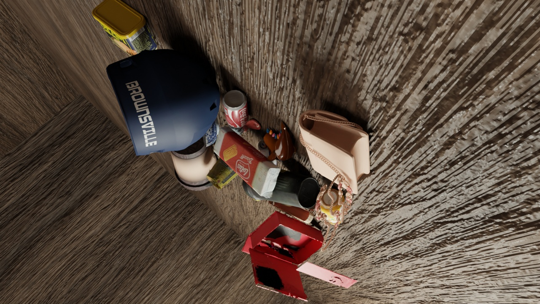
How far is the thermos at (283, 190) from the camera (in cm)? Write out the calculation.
Opposite edges: (242, 181), (317, 195)
True size across the line of sight ~ 18.4 cm
Size in the image = sqrt((317 - 242)**2 + (195 - 181)**2) = 76 px
Focal length ~ 390 px
Depth = focal length * true size / size in the image = 390 * 18.4 / 76 = 94.4 cm
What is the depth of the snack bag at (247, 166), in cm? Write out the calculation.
Opposite edges: (217, 138), (275, 186)
True size across the line of sight ~ 18.2 cm
Size in the image = sqrt((275 - 217)**2 + (186 - 138)**2) = 75 px
Depth = focal length * true size / size in the image = 390 * 18.2 / 75 = 94.6 cm
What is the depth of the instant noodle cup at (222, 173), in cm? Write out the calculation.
Opposite edges: (217, 160), (235, 177)
True size across the line of sight ~ 8.6 cm
Size in the image = sqrt((235 - 217)**2 + (177 - 160)**2) = 25 px
Depth = focal length * true size / size in the image = 390 * 8.6 / 25 = 134.2 cm
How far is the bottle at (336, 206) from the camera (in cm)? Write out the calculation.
Opposite edges: (337, 189), (331, 224)
True size across the line of sight ~ 8.2 cm
Size in the image = sqrt((337 - 331)**2 + (224 - 189)**2) = 36 px
Depth = focal length * true size / size in the image = 390 * 8.2 / 36 = 88.8 cm
